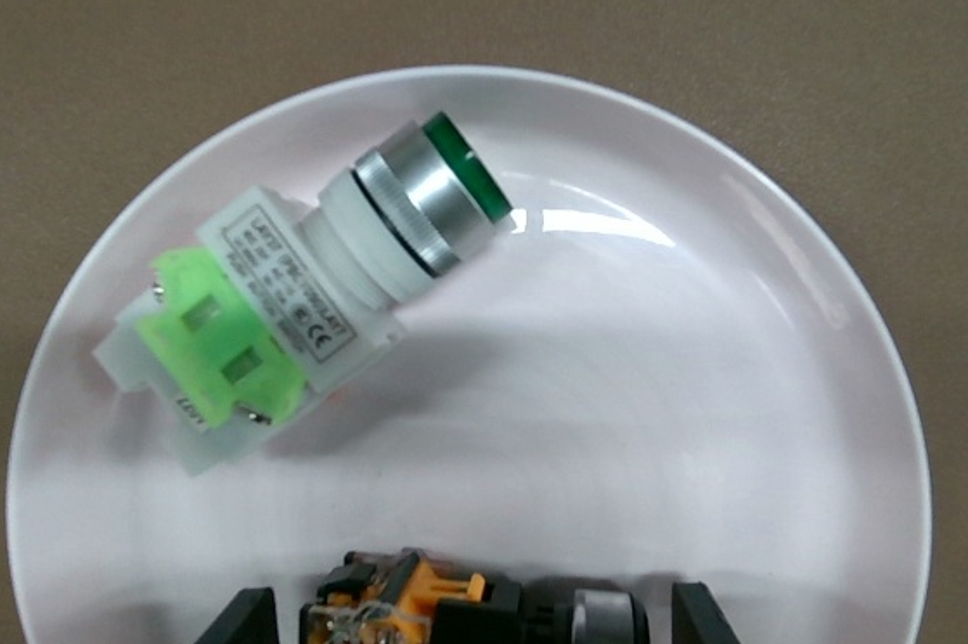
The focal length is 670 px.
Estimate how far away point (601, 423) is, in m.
0.145
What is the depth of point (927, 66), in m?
0.140
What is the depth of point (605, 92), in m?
0.122
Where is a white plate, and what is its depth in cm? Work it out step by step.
Pixel: (655, 393)
Edge pixels: (15, 427), (912, 399)
Span in pixels = sqrt((912 - 15)**2 + (427 - 399)**2) = 897 px
Real span ~ 17.6 cm
Distance from the camera = focal length * real span / span in pixels = 670 * 17.6 / 897 = 13.1 cm
